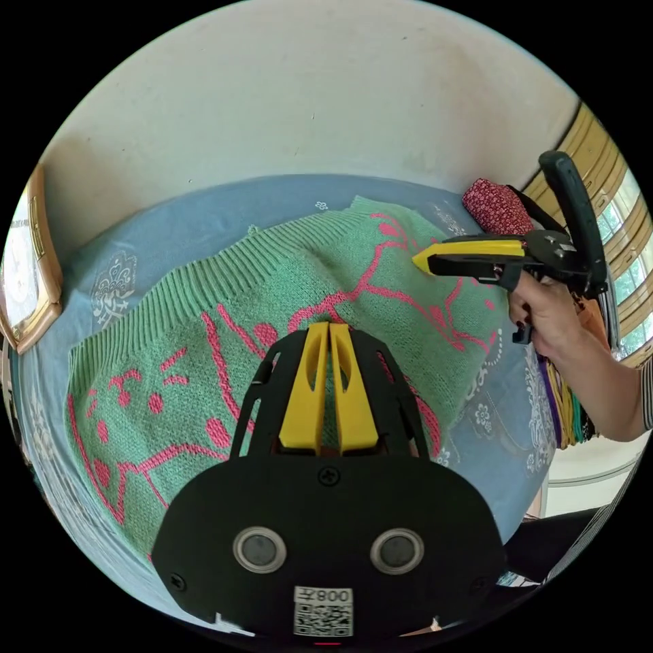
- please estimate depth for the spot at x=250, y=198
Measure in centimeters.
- 28.3 centimeters
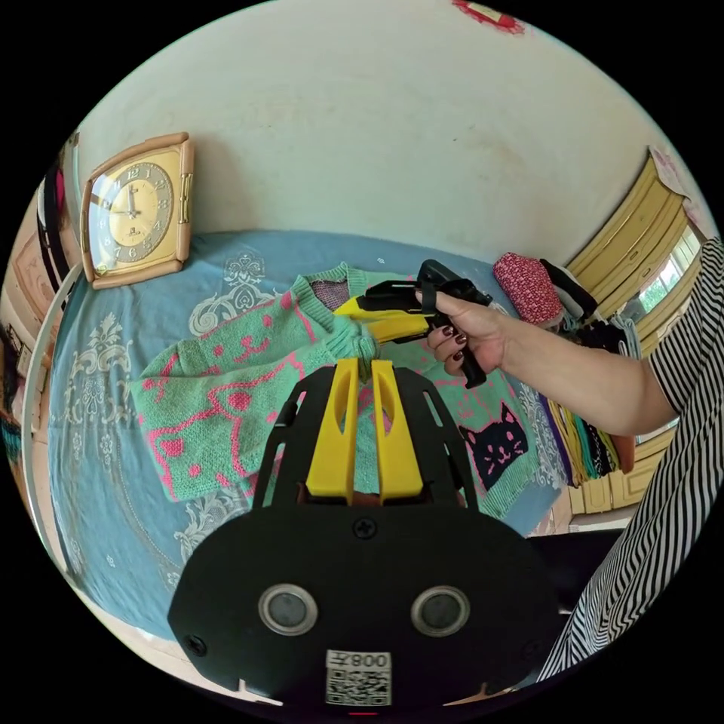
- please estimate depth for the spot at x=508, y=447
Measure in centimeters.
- 41.9 centimeters
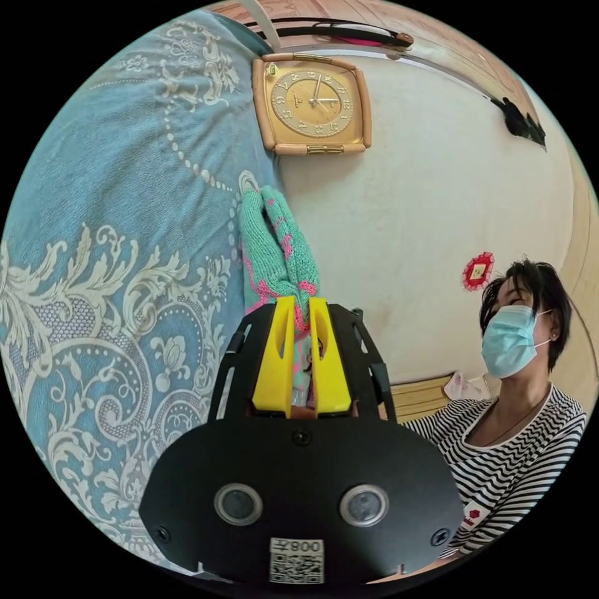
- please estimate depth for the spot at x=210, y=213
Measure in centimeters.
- 20.6 centimeters
